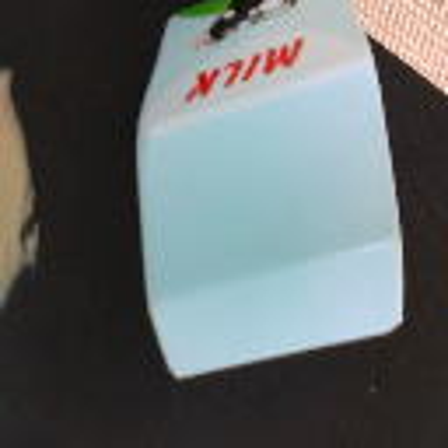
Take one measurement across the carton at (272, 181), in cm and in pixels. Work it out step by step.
Real size: about 4.7 cm
Endpoints: (140, 201), (390, 165)
Size in the image = sqrt((390 - 140)^2 + (201 - 165)^2) = 253 px
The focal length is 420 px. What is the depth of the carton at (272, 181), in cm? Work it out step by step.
Depth = focal length * real size / size in the image = 420 * 4.7 / 253 = 7.8 cm
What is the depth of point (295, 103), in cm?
7.7
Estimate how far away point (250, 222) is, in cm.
7.9
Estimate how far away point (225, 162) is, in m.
0.081
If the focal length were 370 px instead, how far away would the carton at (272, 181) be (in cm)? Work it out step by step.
Depth = focal length * real size / size in the image = 370 * 4.7 / 253 = 6.9 cm
